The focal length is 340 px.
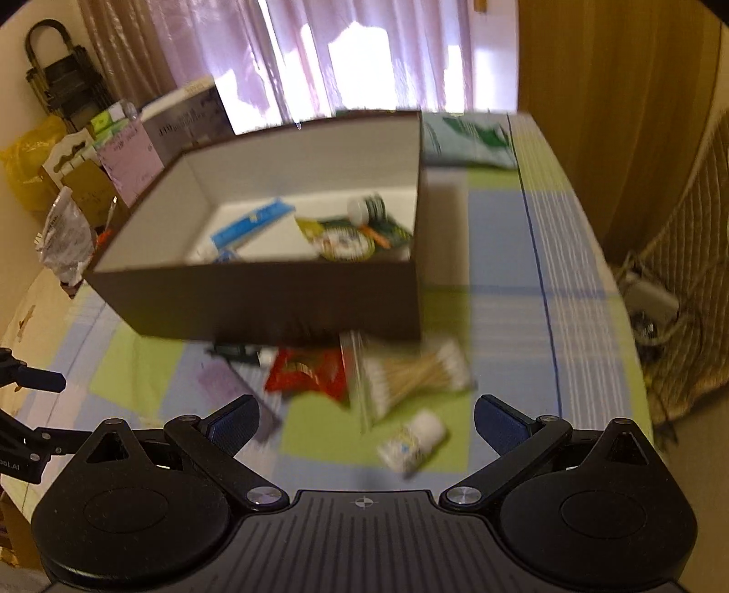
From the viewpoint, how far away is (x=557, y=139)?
0.56 m

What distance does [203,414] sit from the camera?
28.2 centimetres

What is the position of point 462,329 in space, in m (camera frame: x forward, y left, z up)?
(0.293, -0.088, -0.012)

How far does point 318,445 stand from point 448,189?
1.132 feet

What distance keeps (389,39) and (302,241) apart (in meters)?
1.23

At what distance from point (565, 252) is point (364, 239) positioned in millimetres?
222

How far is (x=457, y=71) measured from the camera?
109.8cm

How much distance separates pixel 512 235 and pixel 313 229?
221mm

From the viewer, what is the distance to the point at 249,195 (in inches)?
18.25

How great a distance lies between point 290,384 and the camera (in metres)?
0.27

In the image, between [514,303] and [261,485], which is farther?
[514,303]

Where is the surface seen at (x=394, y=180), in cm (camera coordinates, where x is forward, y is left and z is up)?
(41.3, -4.0, 17.3)

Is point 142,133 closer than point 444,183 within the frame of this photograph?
No

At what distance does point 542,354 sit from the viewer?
26.4 cm

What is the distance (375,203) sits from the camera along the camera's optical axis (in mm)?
365

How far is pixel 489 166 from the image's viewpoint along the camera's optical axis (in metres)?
0.43

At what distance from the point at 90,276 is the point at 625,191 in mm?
1008

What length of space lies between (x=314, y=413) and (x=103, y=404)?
0.884ft

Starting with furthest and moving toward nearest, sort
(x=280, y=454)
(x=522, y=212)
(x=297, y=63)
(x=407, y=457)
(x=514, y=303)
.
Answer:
1. (x=297, y=63)
2. (x=522, y=212)
3. (x=514, y=303)
4. (x=280, y=454)
5. (x=407, y=457)

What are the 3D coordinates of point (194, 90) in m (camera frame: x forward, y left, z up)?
(0.397, 0.263, 0.351)

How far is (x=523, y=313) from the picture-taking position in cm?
29.1

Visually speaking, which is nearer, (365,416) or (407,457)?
(407,457)

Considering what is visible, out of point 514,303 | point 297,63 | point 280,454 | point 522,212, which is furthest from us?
point 297,63
